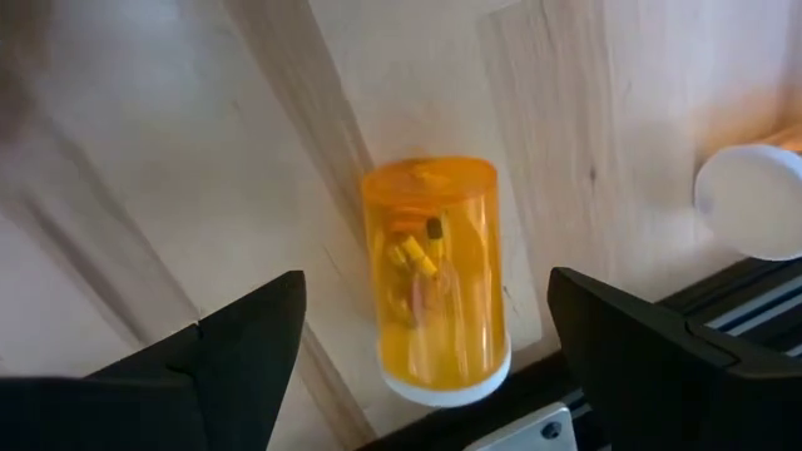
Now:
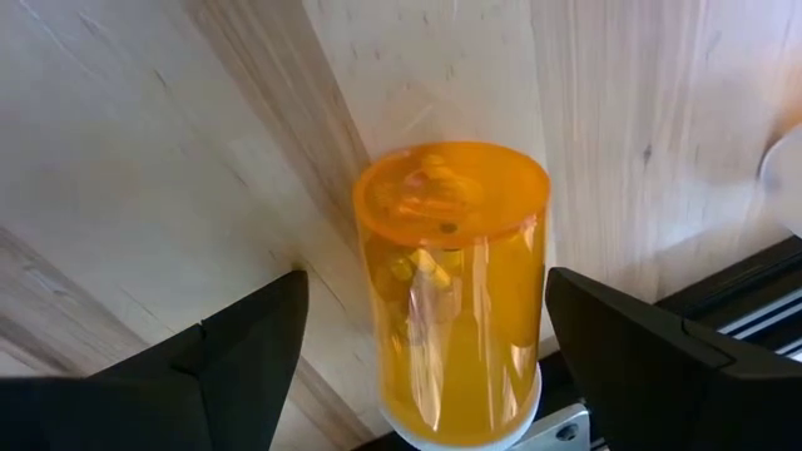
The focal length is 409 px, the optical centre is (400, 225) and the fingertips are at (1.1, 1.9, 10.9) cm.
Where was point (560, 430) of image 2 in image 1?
[544, 427]
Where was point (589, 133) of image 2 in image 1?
[541, 154]
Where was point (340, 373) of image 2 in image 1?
[348, 362]
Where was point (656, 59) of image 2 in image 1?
[584, 100]
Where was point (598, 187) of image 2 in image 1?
[555, 201]
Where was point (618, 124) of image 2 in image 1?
[563, 148]
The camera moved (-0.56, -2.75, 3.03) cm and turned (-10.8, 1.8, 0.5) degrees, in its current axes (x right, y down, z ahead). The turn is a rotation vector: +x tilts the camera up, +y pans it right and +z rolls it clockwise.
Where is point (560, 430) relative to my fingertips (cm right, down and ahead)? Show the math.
Same point in image 1: (544, 427)
Lens distortion: small
With the camera's turn undone = (544, 427) rotated by (10.8, -1.8, -0.5) degrees = (522, 336)
Disparity in y = 336 - 430 = -94 px
Pixels from centre = 336 - 225 = 111 px
Depth = (focal length * move down - pixels from centre * move ahead) / disparity = (409 * (-2.75) - 111 * 3.03) / (-94) = (-1124.75 - 336.33) / (-94) = -1461.08 / (-94) = 15.5 cm
Right of the camera = (x - centre x) * depth / focal length = (560 - 400) * 15.5 / 409 = 6.1 cm
Down from the camera = (y - centre y) * depth / focal length = (430 - 225) * 15.5 / 409 = 7.8 cm
From the fingertips = (right, down, depth) - fingertips = (6.1, 7.8, 15.5) - (1.1, 1.9, 10.9) = (5.0, 5.9, 4.6) cm
Is that point where the fingertips would close? no
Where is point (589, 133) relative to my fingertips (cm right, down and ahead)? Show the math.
Same point in image 1: (541, 154)
Lens distortion: small
With the camera's turn undone = (541, 154) rotated by (10.8, -1.8, -0.5) degrees = (533, 71)
Disparity in y = 71 - 133 = -62 px
Pixels from centre = 71 - 225 = -154 px
Depth = (focal length * move down - pixels from centre * move ahead) / disparity = (409 * (-2.75) - (-154) * 3.03) / (-62) = (-1124.75 - (-466.62)) / (-62) = -658.13 / (-62) = 10.6 cm
Right of the camera = (x - centre x) * depth / focal length = (589 - 400) * 10.6 / 409 = 4.9 cm
Down from the camera = (y - centre y) * depth / focal length = (133 - 225) * 10.6 / 409 = -2.4 cm
From the fingertips = (right, down, depth) - fingertips = (4.9, -2.4, 10.6) - (1.1, 1.9, 10.9) = (3.8, -4.3, -0.3) cm
Is that point where the fingertips would close? no
